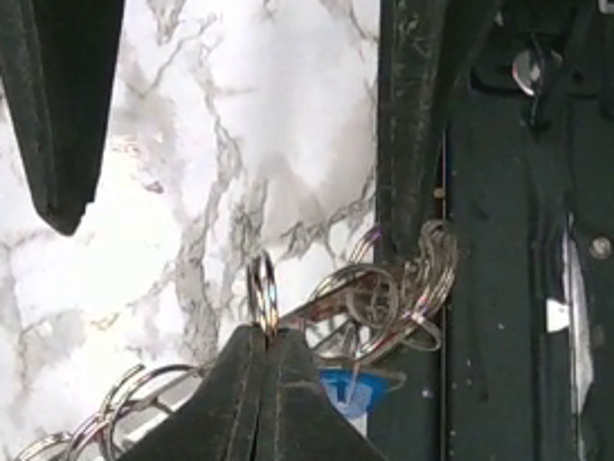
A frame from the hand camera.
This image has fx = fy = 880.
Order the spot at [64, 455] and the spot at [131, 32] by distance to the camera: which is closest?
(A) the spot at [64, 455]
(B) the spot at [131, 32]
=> (A) the spot at [64, 455]
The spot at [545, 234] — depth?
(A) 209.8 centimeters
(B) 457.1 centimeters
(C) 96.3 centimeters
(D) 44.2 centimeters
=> (D) 44.2 centimeters
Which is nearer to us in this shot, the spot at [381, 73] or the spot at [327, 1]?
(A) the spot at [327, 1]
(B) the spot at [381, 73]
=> (B) the spot at [381, 73]
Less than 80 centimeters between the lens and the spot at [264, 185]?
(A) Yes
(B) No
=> (A) Yes
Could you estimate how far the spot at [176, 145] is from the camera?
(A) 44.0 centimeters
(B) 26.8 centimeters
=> (A) 44.0 centimeters
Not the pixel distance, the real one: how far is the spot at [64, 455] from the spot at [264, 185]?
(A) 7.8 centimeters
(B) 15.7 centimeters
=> (B) 15.7 centimeters
